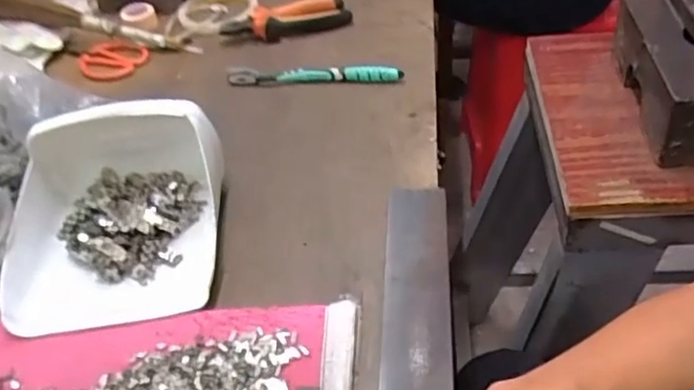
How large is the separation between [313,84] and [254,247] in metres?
0.227

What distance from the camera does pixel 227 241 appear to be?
1.755 ft

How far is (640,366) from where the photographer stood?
1.159 ft

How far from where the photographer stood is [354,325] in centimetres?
45.1

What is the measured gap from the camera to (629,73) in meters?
0.657

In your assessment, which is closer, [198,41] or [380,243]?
[380,243]

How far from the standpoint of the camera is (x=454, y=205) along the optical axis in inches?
59.95

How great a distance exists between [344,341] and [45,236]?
265 mm

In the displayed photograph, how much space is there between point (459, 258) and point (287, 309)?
2.060 ft

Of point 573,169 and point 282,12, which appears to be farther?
point 282,12

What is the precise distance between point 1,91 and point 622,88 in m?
0.623

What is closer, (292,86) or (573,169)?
(573,169)

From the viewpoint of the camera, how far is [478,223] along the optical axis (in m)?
0.988

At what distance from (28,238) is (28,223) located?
0.014 metres

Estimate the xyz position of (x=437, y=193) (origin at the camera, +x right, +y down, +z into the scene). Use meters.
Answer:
(0.078, -0.001, 0.534)

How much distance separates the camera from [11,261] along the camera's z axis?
1.662 ft

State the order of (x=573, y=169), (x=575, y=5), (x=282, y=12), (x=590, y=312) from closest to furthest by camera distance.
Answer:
(x=573, y=169)
(x=590, y=312)
(x=282, y=12)
(x=575, y=5)

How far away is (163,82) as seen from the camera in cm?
72.7

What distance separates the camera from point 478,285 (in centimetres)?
112.2

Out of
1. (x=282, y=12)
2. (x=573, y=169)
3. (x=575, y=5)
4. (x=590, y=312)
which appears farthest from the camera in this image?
(x=575, y=5)

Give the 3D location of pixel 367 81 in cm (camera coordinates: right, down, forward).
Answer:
(2.4, -12.1, 68.4)

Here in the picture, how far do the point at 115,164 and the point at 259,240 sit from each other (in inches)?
6.07

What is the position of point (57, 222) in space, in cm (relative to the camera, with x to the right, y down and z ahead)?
(-23.5, 2.2, 55.9)
